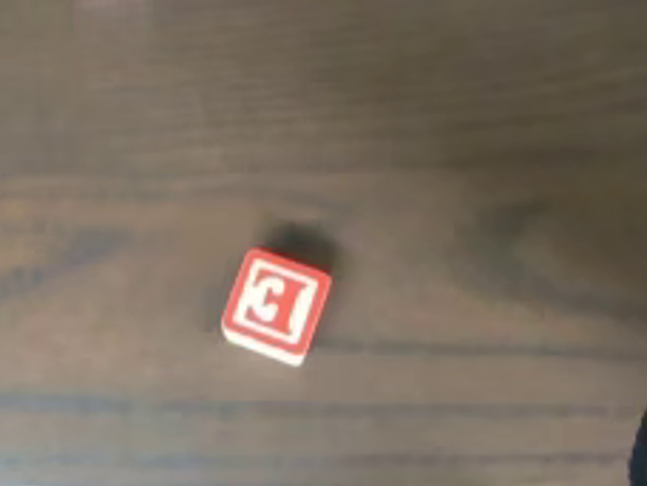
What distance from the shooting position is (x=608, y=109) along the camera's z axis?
373 millimetres

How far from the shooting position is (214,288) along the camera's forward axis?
348mm

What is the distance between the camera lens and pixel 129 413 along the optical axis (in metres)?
0.336

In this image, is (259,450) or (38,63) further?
(38,63)

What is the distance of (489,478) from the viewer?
34.1 centimetres

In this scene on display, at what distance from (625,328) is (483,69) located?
10.9 cm

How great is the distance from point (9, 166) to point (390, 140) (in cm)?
15.0

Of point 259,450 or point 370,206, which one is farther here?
point 370,206

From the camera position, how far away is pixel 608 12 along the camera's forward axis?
0.382m

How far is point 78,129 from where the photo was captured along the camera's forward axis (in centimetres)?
35.8

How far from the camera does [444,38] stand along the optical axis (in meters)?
0.376

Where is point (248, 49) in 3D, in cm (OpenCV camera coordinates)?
(-3.1, -7.8, 37.0)

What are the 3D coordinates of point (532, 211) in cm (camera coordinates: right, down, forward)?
(7.6, -1.3, 36.2)

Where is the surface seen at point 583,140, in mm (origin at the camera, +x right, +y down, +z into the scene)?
(97, -40, 369)

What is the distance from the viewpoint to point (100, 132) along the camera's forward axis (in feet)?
1.174

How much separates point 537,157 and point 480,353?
3.08 inches

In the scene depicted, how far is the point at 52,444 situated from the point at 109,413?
2.3cm

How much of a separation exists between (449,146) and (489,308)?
63 millimetres

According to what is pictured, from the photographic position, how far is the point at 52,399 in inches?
13.20

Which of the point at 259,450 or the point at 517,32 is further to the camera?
the point at 517,32

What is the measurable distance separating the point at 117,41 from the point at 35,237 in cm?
8.8
